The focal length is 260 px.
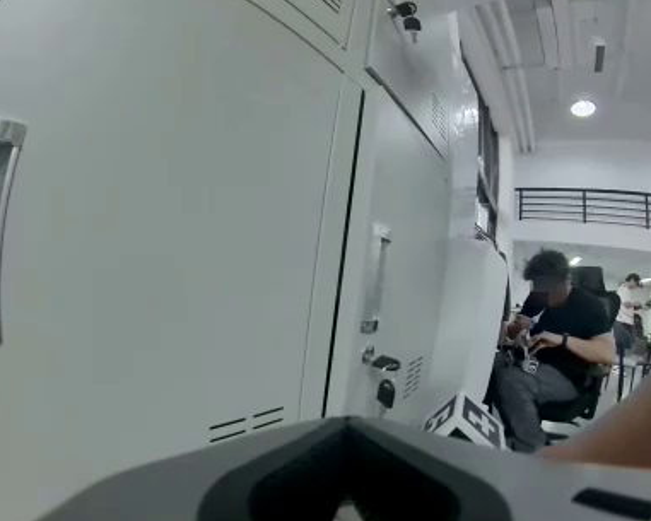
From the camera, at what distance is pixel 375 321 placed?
261 millimetres

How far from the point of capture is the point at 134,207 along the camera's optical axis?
12.2cm

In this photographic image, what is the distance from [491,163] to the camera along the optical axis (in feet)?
14.308

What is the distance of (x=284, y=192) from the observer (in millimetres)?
191

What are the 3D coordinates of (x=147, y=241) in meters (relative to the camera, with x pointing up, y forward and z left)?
(0.012, 0.127, 0.096)

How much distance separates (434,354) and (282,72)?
528mm

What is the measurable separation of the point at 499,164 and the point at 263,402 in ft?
20.316

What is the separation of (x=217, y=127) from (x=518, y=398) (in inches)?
50.49

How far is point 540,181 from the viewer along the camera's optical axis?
4.547 m

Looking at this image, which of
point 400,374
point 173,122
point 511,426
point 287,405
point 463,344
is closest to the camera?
point 173,122

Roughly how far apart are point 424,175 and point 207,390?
0.366 metres

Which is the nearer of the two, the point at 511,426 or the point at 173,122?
the point at 173,122

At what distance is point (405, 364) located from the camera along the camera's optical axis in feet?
1.125

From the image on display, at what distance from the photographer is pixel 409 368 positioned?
35.4cm

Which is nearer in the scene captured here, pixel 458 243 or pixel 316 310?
pixel 316 310

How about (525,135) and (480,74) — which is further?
(525,135)

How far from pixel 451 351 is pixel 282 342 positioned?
1.360 ft

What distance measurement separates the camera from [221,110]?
0.152m

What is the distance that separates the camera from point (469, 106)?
2.453 feet

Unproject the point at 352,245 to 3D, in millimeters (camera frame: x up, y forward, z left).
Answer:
(15, 239, -25)

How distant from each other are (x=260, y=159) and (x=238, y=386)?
0.528 ft

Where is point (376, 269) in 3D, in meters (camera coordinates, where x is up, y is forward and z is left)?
(-0.008, 0.256, -0.052)

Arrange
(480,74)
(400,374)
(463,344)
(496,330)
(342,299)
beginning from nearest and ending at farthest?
(342,299), (400,374), (463,344), (496,330), (480,74)
